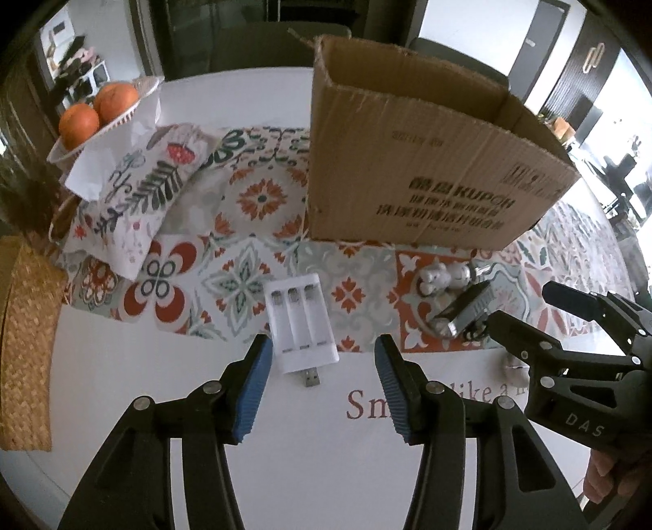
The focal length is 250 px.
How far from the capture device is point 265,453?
0.519ft

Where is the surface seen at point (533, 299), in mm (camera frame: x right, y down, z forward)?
(263, 28, 230)

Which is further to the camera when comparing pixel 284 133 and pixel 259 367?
pixel 284 133

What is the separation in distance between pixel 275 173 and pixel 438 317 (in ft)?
0.749

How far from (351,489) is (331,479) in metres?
0.020

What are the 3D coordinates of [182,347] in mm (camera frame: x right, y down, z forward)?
(-121, 61, 186)

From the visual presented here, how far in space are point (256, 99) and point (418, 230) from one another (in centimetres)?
36.4

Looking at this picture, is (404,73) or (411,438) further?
(404,73)

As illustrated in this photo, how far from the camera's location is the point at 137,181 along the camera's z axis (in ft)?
0.604

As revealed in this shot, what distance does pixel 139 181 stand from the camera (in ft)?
0.608

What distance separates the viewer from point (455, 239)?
227 millimetres

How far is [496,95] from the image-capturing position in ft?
0.588

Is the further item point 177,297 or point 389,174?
point 177,297

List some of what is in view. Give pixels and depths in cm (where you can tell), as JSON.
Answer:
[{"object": "white battery charger", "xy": [300, 322], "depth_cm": 19.8}, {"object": "folded patterned cloth", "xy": [143, 192], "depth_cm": 18.8}, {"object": "woven mat", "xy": [24, 338]}]

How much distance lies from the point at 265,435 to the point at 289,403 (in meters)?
0.035

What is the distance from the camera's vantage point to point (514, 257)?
0.252 metres

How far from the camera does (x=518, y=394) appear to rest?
0.184 m

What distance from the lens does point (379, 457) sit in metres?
0.162
